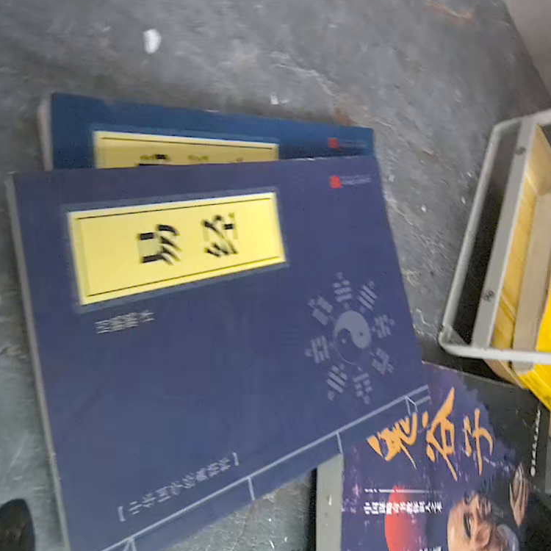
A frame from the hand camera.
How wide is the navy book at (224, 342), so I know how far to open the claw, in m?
0.129 m
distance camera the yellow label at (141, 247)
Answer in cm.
18.6 cm
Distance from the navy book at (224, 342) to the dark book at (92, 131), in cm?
9.2 cm
